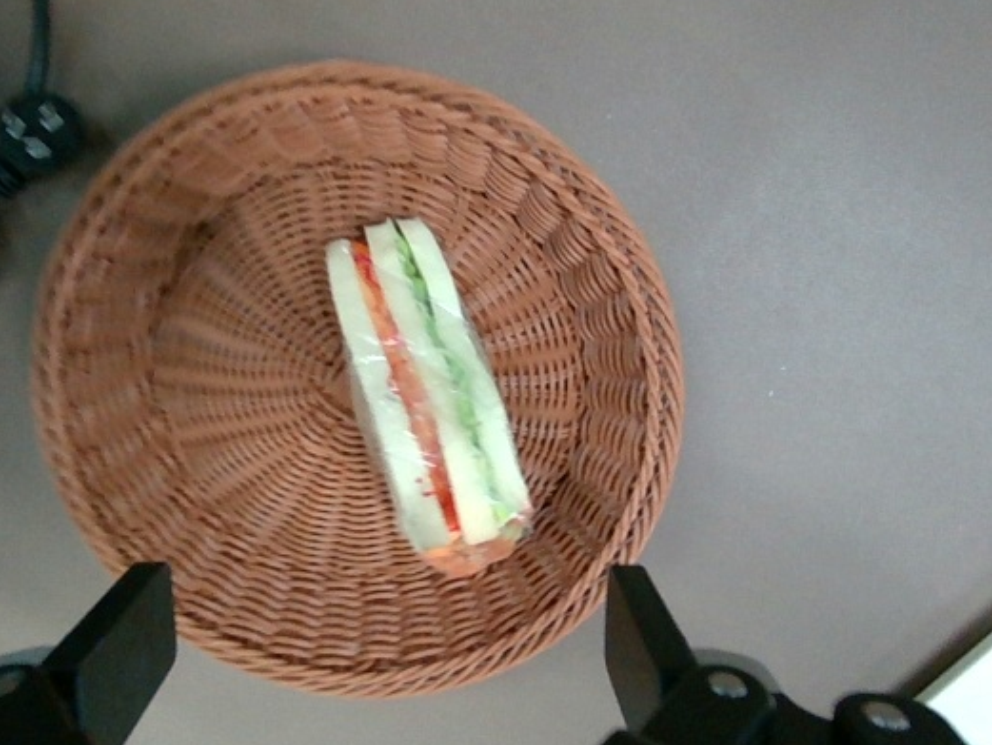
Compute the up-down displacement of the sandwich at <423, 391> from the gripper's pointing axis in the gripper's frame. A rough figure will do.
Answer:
Offset is 1 centimetre up.
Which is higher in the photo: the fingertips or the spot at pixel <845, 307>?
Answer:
In the photo, the spot at pixel <845, 307> appears higher than the fingertips.
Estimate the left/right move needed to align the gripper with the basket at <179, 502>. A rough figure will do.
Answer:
13 centimetres to the left.
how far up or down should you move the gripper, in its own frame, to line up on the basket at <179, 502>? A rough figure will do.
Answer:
Go 7 centimetres down.
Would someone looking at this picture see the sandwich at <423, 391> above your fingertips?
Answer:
Yes.
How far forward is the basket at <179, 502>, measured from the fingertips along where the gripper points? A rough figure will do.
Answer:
Something like 21 centimetres.
